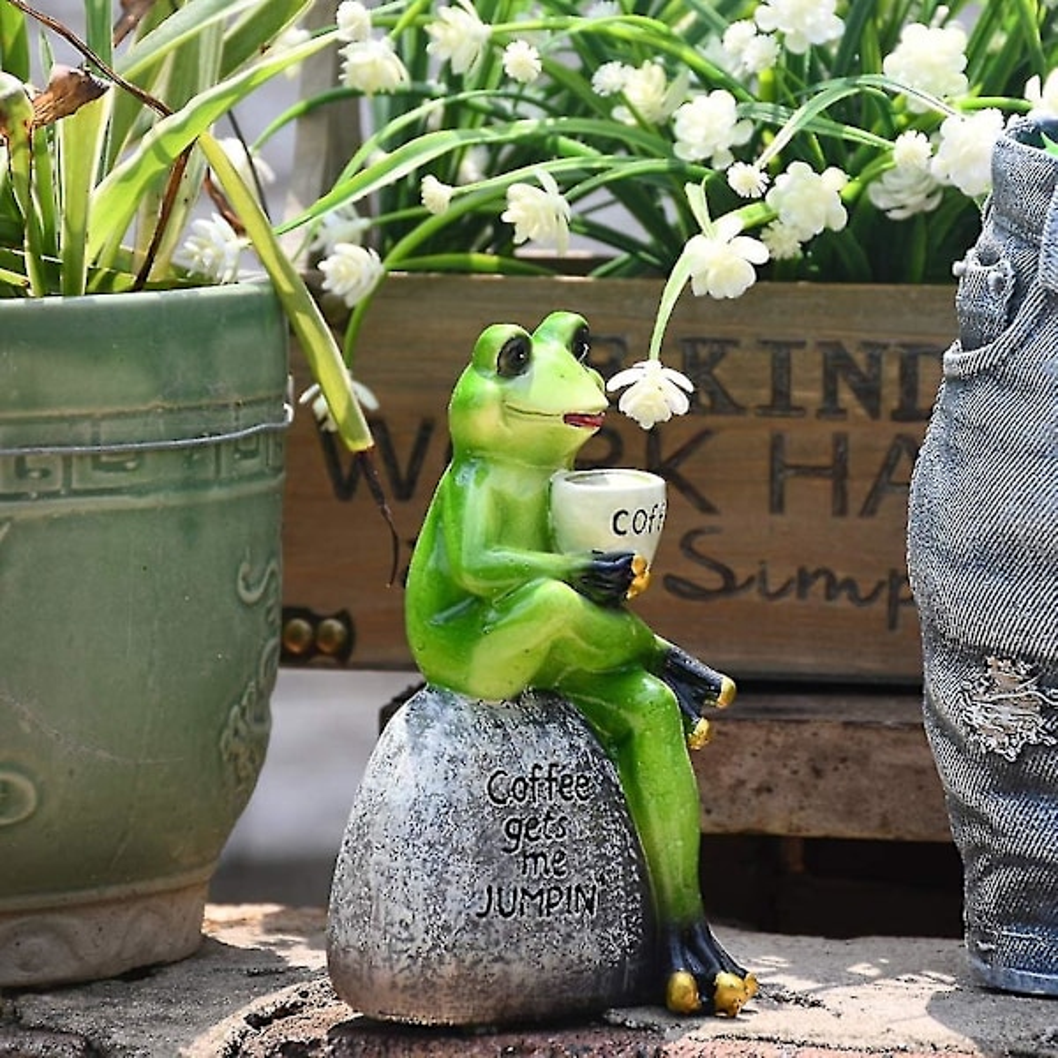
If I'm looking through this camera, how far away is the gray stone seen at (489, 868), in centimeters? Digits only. 100.3
